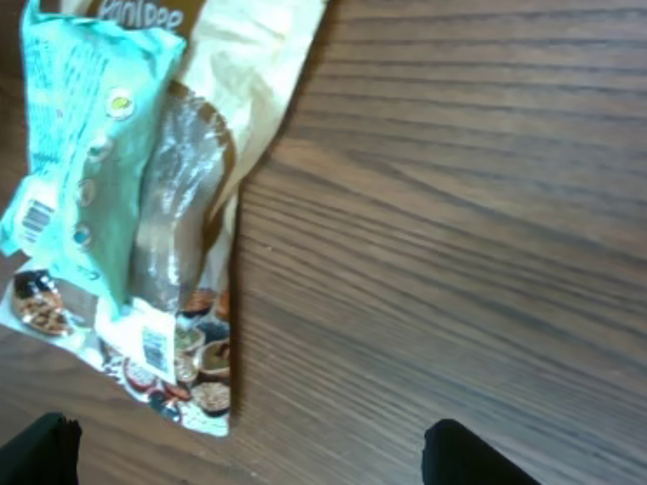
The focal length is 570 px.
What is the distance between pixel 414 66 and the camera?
0.673 ft

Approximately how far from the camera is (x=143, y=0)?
0.228m

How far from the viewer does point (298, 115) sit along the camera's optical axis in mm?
230

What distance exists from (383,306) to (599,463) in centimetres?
8.8

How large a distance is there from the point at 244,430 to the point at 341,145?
14.4 centimetres

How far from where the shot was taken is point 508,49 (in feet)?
0.622

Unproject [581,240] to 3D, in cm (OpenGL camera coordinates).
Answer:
(8.1, 0.1, -18.8)

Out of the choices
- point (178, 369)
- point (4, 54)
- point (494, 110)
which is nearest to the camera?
point (494, 110)

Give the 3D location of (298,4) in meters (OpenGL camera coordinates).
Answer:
(-0.010, 0.089, -0.209)

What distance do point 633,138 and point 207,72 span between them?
0.473ft

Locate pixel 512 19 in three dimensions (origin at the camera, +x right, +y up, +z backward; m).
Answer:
(0.060, 0.072, -0.188)

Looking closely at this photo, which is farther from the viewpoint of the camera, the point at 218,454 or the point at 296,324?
the point at 218,454

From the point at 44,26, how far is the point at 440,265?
0.181 m

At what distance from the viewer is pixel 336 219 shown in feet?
0.752

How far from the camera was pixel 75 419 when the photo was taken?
0.337m

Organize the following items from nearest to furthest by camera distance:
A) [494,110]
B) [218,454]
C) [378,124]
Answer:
[494,110], [378,124], [218,454]

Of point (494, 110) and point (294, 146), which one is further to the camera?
point (294, 146)

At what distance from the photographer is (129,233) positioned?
0.238 m

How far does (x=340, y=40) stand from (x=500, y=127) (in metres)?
0.069

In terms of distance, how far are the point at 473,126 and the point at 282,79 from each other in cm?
6.9

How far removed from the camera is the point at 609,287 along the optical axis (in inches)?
7.34

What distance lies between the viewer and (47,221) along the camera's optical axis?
0.235m

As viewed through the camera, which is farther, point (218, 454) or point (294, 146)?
point (218, 454)
